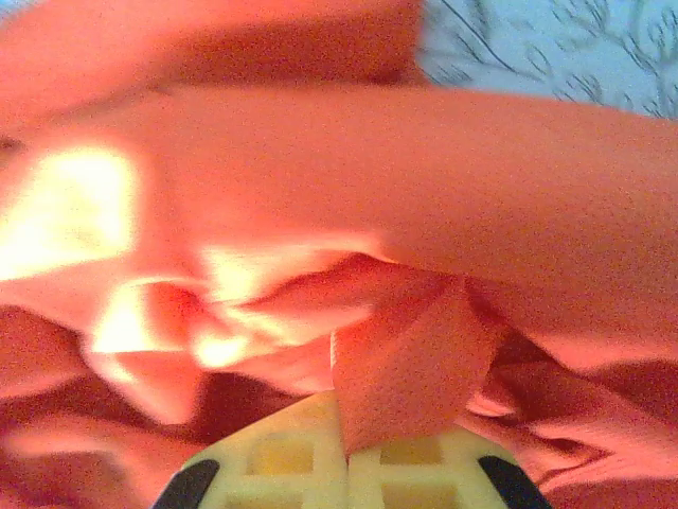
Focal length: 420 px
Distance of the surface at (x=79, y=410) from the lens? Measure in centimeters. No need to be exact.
Roughly 16 cm.

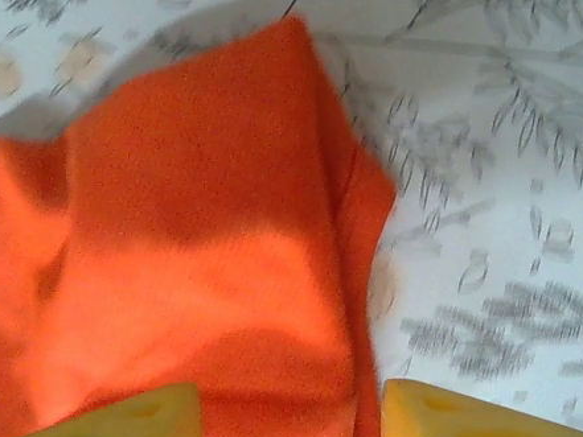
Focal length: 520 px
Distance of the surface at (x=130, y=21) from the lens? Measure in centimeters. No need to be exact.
Roughly 14 cm.

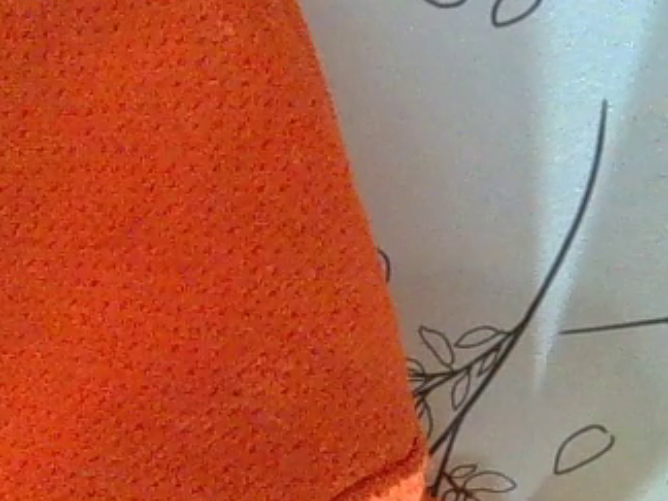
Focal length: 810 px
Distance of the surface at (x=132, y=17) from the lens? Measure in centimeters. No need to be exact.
Roughly 7 cm.

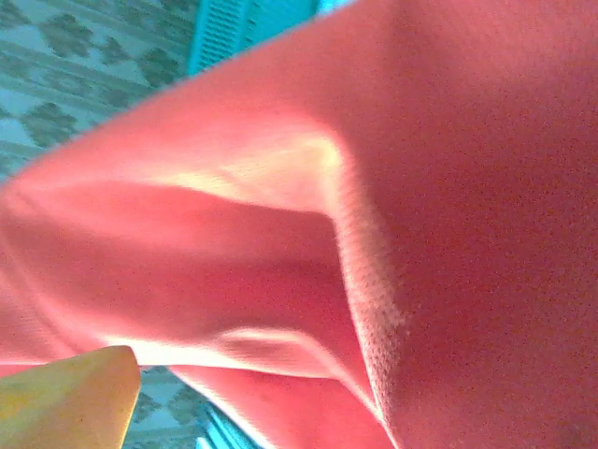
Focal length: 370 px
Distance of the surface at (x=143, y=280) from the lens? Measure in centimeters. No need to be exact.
Roughly 12 cm.

